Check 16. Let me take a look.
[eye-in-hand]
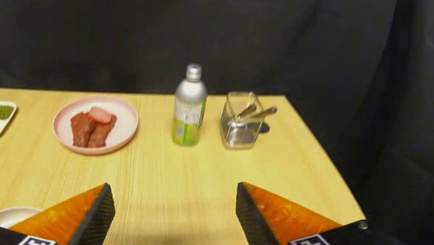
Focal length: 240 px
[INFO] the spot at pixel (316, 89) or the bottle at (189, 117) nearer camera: The bottle at (189, 117)
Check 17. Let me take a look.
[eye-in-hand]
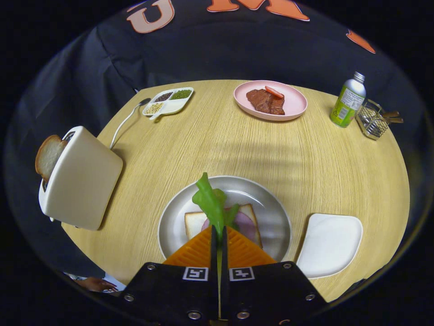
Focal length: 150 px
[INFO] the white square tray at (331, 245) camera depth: 15.8cm
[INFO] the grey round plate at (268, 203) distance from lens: 21.6cm
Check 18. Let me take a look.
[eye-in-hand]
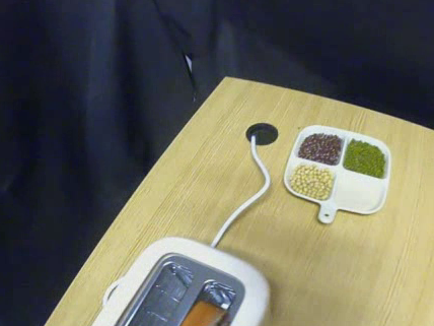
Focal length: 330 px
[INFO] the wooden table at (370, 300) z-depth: 35.8cm
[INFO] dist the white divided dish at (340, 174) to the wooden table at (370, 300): 21.7cm
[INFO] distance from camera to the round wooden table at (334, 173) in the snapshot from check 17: 22.8cm
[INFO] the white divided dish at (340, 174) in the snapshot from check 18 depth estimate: 47.9cm
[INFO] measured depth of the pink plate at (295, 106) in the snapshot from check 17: 33.6cm
